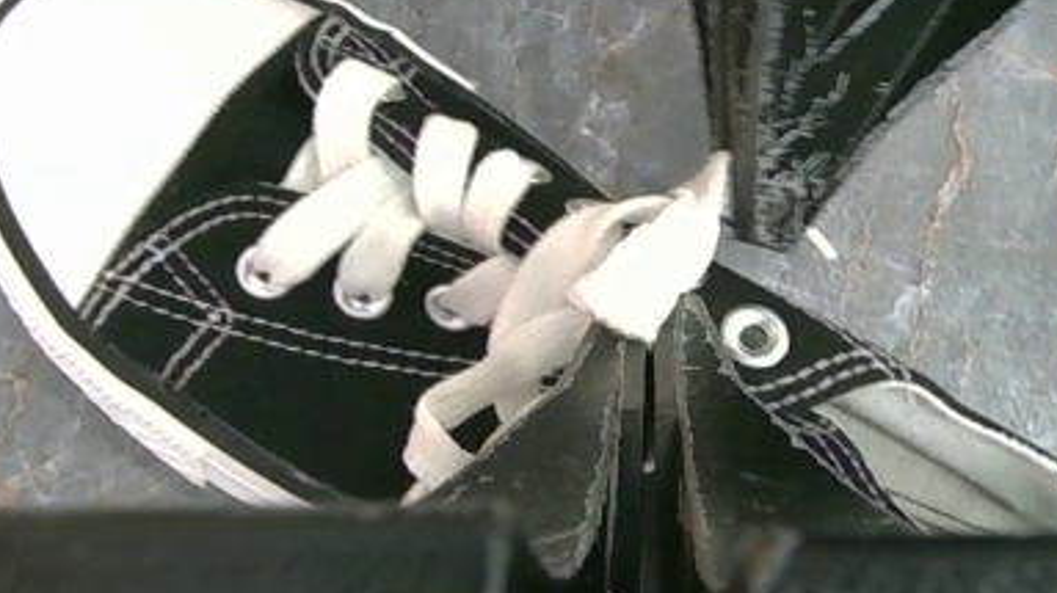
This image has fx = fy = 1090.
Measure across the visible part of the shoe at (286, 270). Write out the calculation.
Real size ~ 9.2 cm
Edges: (199, 483), (385, 29)
Apparent size = sqrt((385 - 199)**2 + (483 - 29)**2) = 491 px
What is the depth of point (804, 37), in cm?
17.0
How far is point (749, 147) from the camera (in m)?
0.181
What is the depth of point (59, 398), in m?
0.213
